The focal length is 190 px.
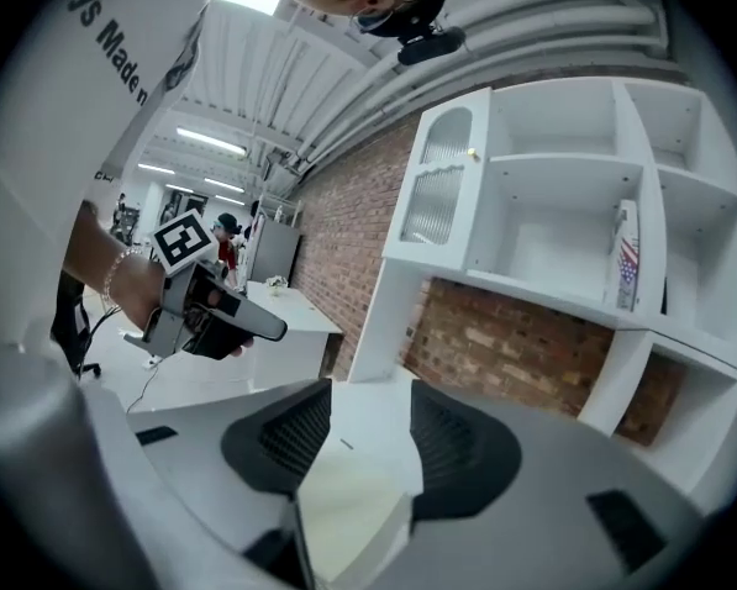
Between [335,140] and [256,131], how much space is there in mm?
1425

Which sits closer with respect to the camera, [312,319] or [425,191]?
[425,191]

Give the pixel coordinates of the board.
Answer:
(345,504)

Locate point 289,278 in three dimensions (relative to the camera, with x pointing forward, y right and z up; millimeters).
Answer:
(2452, -1089, 226)

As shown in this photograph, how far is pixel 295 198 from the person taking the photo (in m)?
3.25

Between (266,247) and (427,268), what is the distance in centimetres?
217.5

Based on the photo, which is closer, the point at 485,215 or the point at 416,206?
the point at 485,215

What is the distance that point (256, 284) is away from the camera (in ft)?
5.81

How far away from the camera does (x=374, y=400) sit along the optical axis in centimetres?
63.4

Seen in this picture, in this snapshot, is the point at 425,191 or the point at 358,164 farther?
the point at 358,164

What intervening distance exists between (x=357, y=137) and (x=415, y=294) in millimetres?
1860

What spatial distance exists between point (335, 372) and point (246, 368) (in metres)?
0.88

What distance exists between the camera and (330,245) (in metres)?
1.67

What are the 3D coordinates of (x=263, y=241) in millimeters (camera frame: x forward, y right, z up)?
(2053, -1283, 651)

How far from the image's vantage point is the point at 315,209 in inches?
85.87

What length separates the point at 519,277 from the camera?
48.8 cm

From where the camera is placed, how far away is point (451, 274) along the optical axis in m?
0.51

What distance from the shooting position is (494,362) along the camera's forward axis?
562 mm
